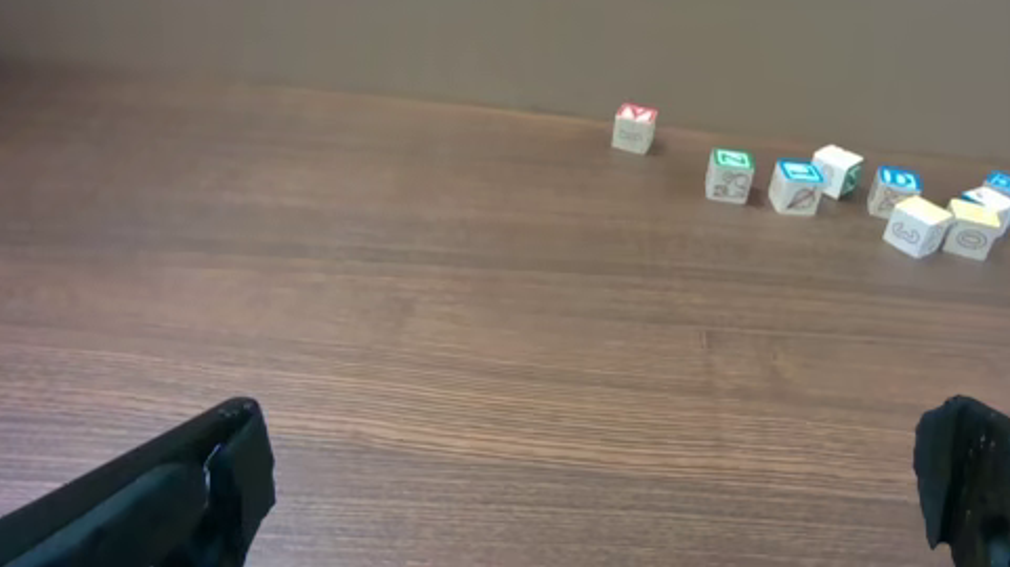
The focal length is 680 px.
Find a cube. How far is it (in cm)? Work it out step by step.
Position in the image: (920, 221)
Edges: (890, 213), (941, 238)
Span in the image = sqrt((941 - 890)^2 + (238 - 213)^2) = 57 px
Physical span ≈ 3.8 cm
Depth = focal length * physical span / span in the image = 680 * 3.8 / 57 = 45.3 cm
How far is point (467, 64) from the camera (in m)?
0.61
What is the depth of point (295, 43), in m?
0.60
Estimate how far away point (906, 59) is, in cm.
60.1
